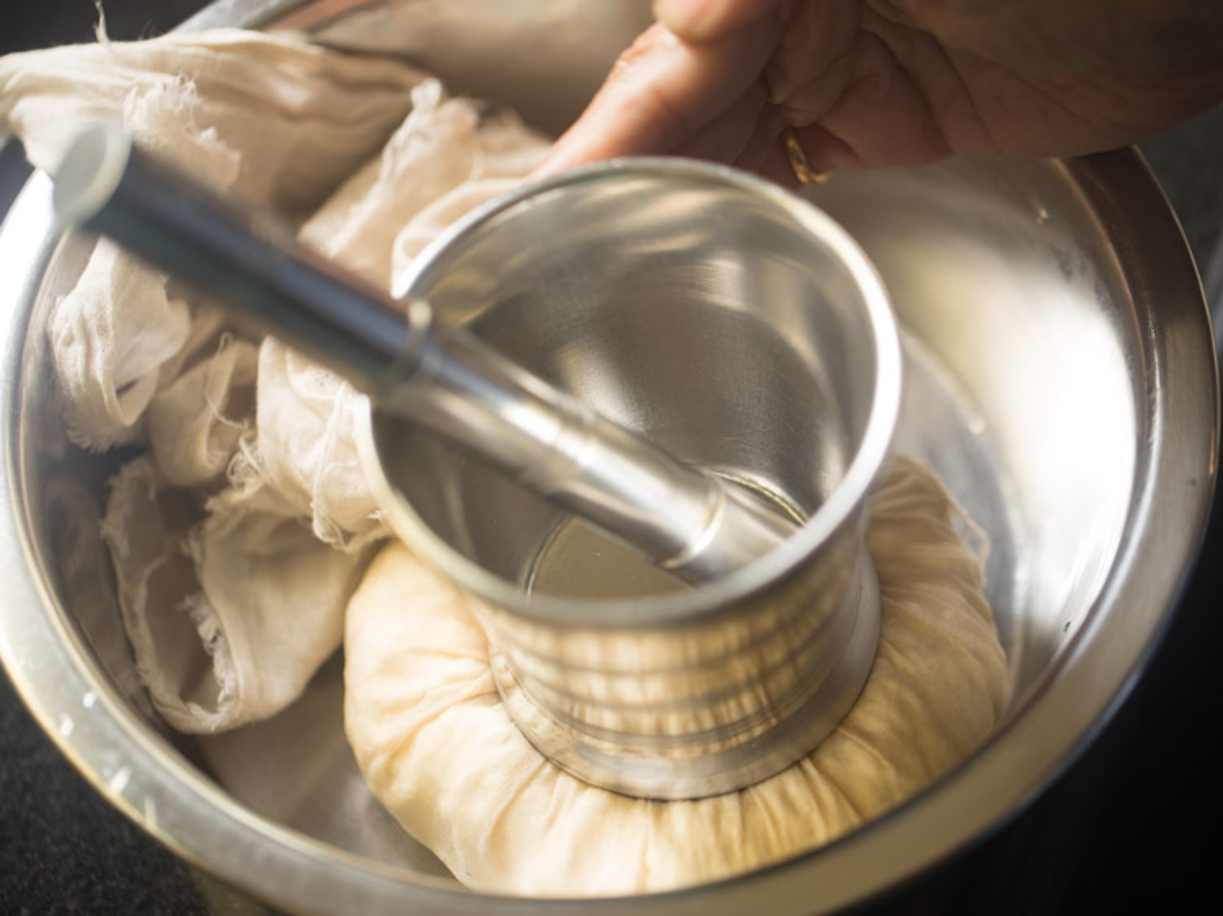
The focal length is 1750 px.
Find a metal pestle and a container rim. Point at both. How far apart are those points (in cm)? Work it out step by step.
Metal pestle: at (413, 359), depth ≈ 31.3 cm
Container rim: at (749, 572), depth ≈ 30.9 cm
Offset across the image ≈ 7.1 cm
Depth offset = 31.3 - 30.9 = 0.4 cm
Total distance = sqrt(offset across the image^2 + depth offset^2) = sqrt(7.1^2 + 0.4^2) = 7.1 cm
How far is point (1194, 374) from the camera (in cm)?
37.7
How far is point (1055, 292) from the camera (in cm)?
44.6
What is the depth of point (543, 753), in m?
0.392
